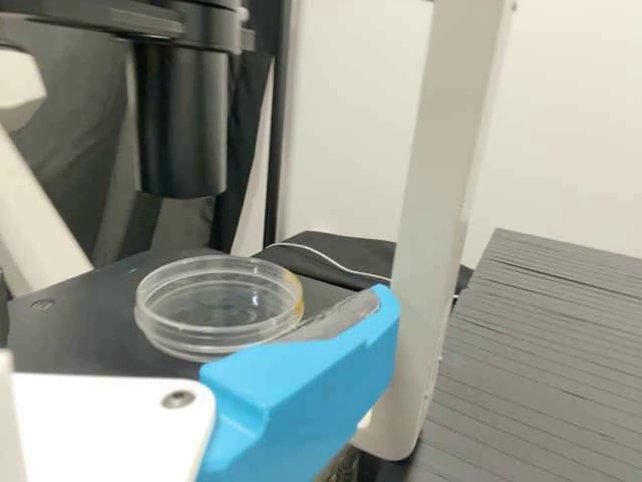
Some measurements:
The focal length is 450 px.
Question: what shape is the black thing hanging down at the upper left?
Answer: It's a cylinder, pointing downward.

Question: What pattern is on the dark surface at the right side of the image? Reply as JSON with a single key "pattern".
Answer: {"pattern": "parallel lines"}

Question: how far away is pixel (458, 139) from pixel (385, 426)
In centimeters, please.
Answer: My estimate is 12.7 cm.

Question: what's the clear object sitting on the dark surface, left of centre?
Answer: a petri dish

